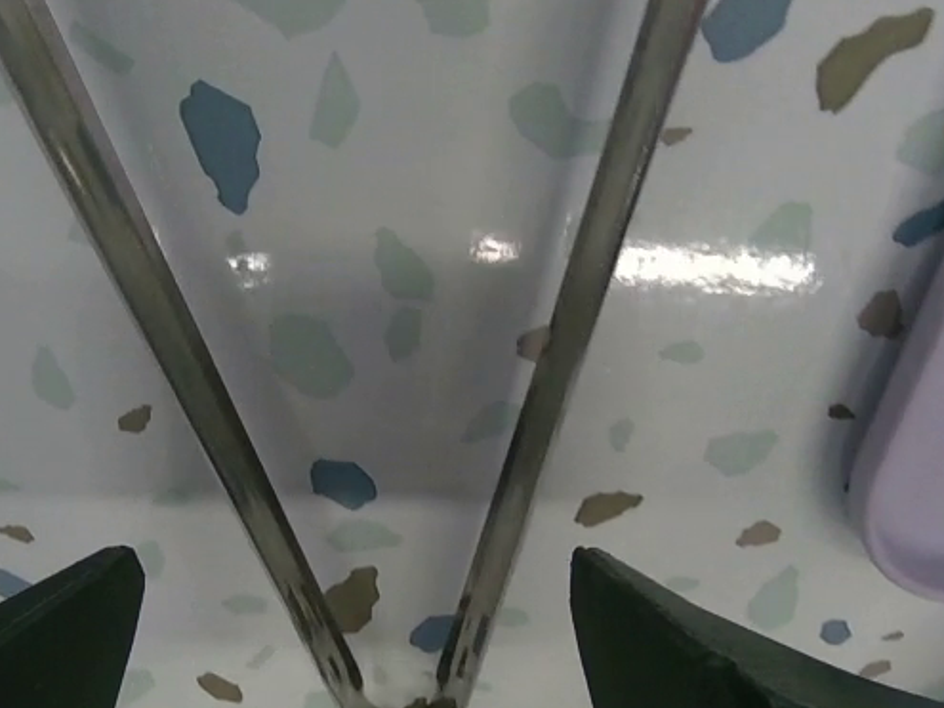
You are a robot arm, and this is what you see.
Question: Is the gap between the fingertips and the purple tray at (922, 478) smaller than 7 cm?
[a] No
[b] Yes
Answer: [a] No

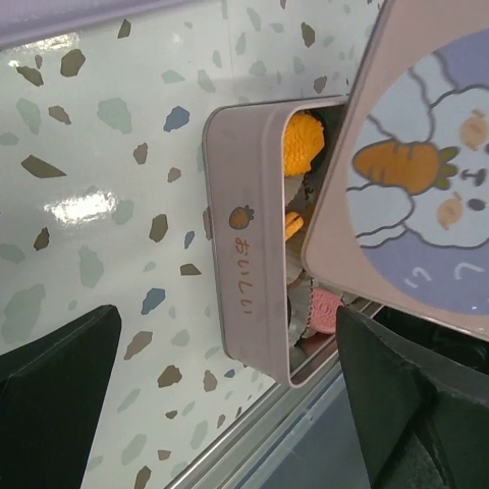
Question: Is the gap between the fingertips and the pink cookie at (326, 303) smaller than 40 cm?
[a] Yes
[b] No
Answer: [a] Yes

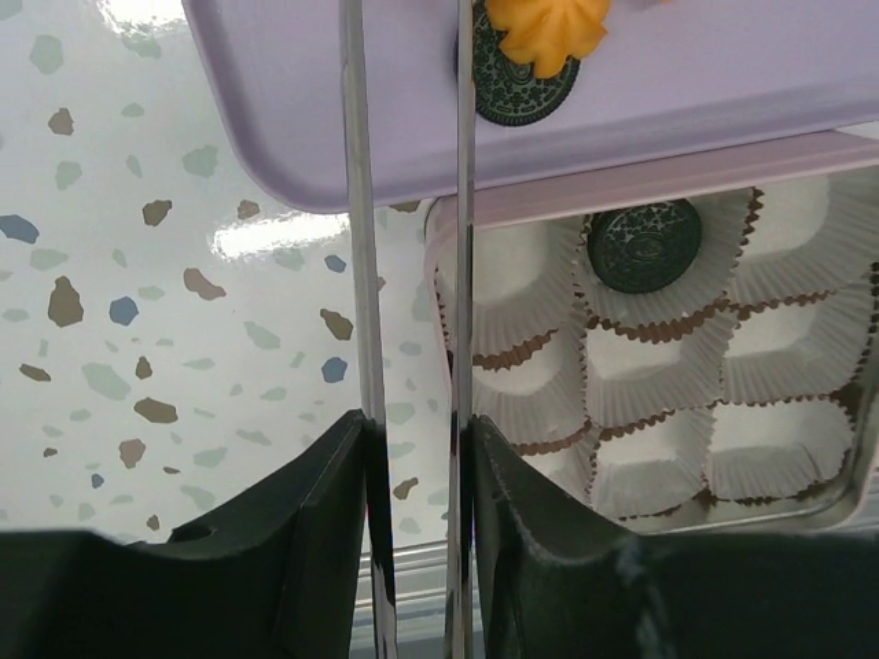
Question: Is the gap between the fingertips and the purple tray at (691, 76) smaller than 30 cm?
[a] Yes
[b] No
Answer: [a] Yes

